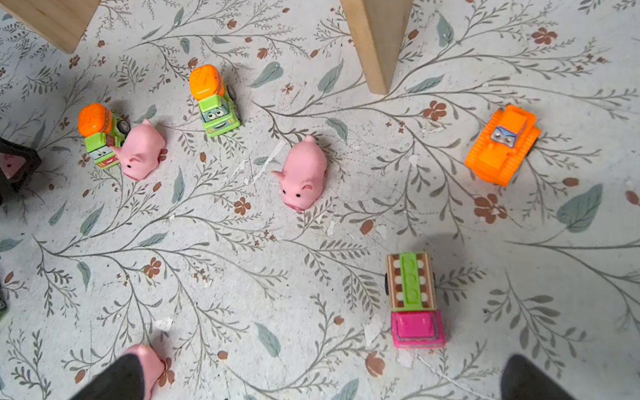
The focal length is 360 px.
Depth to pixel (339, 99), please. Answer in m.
roughly 0.288 metres
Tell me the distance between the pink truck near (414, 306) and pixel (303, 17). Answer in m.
roughly 0.255 metres
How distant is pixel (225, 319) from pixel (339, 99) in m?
roughly 0.179 metres
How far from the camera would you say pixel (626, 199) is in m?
roughly 0.209 metres
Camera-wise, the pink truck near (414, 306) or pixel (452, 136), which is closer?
the pink truck near (414, 306)
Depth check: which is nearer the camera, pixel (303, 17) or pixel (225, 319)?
pixel (225, 319)
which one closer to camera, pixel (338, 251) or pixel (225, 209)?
pixel (338, 251)
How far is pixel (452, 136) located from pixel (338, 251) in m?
roughly 0.110 metres
